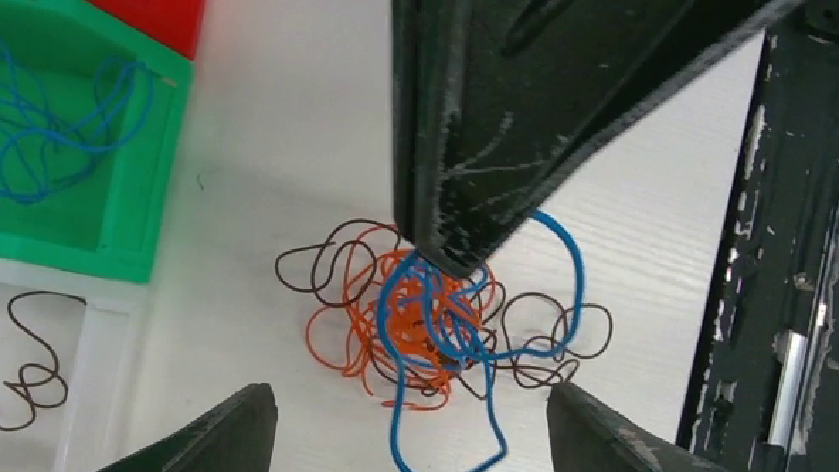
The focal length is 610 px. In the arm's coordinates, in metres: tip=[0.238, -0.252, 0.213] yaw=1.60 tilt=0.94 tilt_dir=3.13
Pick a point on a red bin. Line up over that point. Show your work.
Red bin: pixel (155, 2)
Spot straight below the gripper: (397, 368)
Offset right in the picture ≈ -0.119 m
Offset up in the picture ≈ 0.183 m
Picture right, in the arm's axes = (cos(yaw), sin(yaw)) = (cos(1.60), sin(1.60)) = (-0.029, 1.000)
Picture up, in the arm's axes = (-sin(yaw), cos(yaw)) = (-1.000, -0.029)
Move = offset right × picture right + offset up × picture up = -0.119 × (-0.029, 1.000) + 0.183 × (-1.000, -0.029) = (-0.180, -0.124) m
Target = tip + move = (0.238, -0.252) + (-0.180, -0.124) = (0.058, -0.376) m
Distance to move = √((-0.180)² + (-0.124)²) = 0.219 m
Already lined up (within 0.02 m)? 0.219 ≥ 0.02, so no
